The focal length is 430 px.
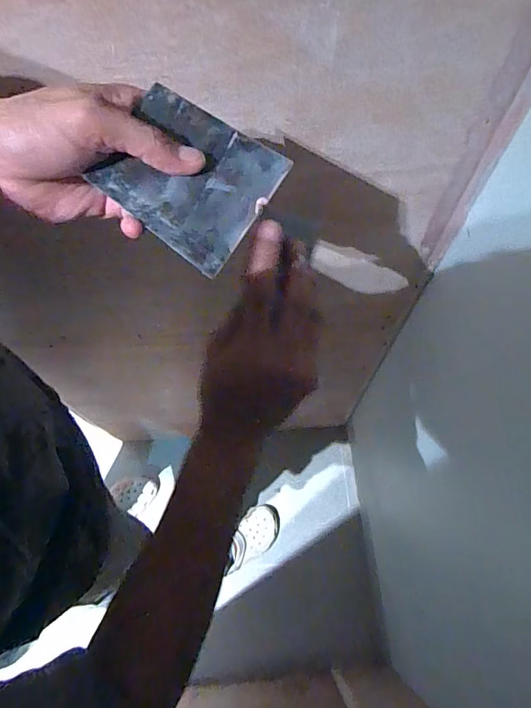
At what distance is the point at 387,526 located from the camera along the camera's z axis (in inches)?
48.29

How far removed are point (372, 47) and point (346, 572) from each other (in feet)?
3.992

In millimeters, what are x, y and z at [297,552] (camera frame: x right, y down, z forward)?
(96, 576, 1269)

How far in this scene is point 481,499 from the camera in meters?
1.144

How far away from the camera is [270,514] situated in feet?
4.080

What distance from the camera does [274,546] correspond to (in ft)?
4.199

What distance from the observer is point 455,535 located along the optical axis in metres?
1.116

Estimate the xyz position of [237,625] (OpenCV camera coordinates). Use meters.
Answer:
(-0.074, 0.745, 1.209)

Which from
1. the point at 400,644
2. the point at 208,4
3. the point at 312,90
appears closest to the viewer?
the point at 208,4

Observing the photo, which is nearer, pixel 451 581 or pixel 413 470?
pixel 451 581

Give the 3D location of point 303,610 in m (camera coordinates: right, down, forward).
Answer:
(0.103, 0.684, 1.168)

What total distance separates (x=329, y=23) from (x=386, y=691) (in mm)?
1075

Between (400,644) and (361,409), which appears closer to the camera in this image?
(400,644)

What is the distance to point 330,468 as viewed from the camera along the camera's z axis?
134.6cm

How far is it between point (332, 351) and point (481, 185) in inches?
17.79

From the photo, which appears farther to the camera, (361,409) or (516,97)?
(361,409)

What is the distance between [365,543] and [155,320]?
911 millimetres

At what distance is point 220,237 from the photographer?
0.906 ft

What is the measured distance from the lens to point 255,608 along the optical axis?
1.236 metres

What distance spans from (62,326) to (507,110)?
2.192ft

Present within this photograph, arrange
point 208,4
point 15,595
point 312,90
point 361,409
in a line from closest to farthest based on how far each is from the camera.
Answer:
point 208,4 → point 312,90 → point 15,595 → point 361,409

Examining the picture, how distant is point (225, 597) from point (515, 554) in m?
0.749

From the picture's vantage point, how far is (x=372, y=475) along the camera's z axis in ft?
4.318
